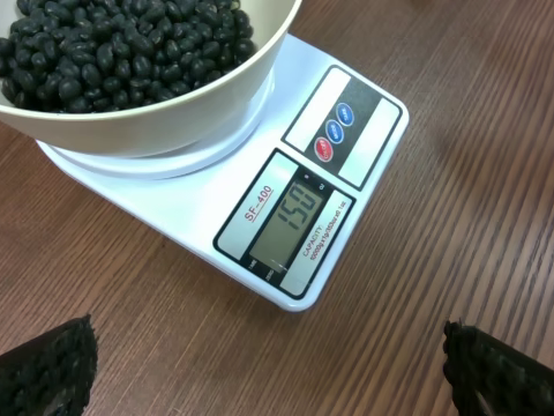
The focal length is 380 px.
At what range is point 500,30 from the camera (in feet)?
0.970

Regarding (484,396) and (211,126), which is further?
(211,126)

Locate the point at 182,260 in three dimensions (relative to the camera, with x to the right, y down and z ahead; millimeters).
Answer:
(-54, 30, 215)

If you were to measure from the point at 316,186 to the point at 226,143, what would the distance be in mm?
56

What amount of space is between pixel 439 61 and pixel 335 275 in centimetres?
18.3

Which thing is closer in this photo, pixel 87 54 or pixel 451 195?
pixel 87 54

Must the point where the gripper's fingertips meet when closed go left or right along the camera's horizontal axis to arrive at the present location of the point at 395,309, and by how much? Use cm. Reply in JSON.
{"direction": "right", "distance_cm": 6.9}

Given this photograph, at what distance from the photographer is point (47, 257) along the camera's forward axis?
20.9cm

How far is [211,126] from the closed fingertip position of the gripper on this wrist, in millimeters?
104

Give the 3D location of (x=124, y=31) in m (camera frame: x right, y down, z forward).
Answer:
(-0.077, -0.089, 0.189)

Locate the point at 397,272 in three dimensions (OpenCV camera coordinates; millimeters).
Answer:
(73, 39, 224)

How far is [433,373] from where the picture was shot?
0.680 ft

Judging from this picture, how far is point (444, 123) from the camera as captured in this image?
262mm

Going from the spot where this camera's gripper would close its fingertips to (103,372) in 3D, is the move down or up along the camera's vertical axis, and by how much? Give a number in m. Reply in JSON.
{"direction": "down", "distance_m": 0.051}

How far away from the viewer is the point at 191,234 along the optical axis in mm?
198

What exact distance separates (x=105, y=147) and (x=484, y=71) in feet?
0.896

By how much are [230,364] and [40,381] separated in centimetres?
13.6

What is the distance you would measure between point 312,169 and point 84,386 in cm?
15.9

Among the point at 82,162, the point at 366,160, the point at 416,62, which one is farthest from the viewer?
the point at 416,62

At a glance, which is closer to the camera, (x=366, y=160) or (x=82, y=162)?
(x=82, y=162)

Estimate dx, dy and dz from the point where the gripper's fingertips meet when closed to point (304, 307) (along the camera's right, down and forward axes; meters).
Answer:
(0.015, 0.018, 0.102)

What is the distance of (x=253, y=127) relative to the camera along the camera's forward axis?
0.707 feet

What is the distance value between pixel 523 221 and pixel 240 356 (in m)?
0.199

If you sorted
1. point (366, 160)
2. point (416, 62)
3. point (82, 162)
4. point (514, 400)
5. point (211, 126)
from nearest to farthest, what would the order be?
point (514, 400) → point (211, 126) → point (82, 162) → point (366, 160) → point (416, 62)

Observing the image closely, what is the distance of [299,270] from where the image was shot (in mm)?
202

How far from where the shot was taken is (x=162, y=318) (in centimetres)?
20.4

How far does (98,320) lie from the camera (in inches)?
7.90
